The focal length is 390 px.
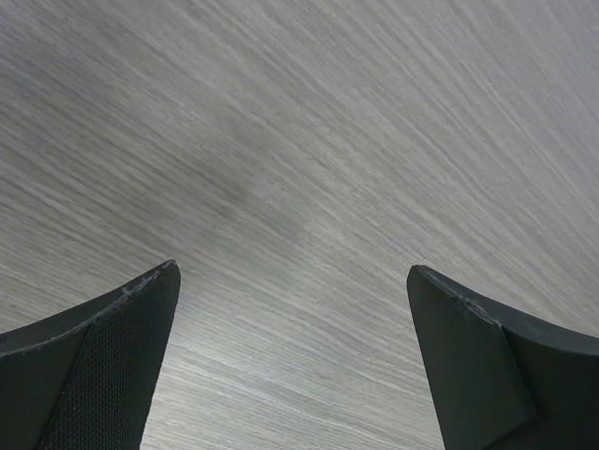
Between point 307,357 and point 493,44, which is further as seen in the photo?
point 493,44

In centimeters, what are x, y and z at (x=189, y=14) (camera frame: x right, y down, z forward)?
(-5.5, -10.5, 19.3)

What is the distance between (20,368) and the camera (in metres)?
0.06

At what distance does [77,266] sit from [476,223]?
26.7 centimetres

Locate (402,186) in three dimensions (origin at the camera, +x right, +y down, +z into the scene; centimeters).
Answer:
(6.9, -2.6, 26.1)

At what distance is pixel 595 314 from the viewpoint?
387mm

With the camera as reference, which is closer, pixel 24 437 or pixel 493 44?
pixel 24 437

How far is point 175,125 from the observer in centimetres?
19.4

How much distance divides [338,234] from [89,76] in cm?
15.4

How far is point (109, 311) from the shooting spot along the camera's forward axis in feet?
0.32

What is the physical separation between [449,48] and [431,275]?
212 mm

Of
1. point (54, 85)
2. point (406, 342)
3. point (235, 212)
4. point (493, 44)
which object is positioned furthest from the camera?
point (493, 44)

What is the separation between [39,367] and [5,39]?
158mm

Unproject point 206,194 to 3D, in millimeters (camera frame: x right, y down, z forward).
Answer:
(-48, -16, 203)

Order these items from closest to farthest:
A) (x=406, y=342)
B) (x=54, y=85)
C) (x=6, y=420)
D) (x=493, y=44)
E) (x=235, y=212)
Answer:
(x=6, y=420) → (x=54, y=85) → (x=235, y=212) → (x=406, y=342) → (x=493, y=44)

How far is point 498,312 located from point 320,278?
14.7cm

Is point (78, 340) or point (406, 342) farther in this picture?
point (406, 342)

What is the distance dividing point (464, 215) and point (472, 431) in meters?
0.22

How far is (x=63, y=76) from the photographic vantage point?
6.75 inches

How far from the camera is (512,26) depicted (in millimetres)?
301

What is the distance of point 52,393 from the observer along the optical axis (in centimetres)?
7.3

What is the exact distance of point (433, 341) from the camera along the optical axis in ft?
0.40

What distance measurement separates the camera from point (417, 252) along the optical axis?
10.69 inches
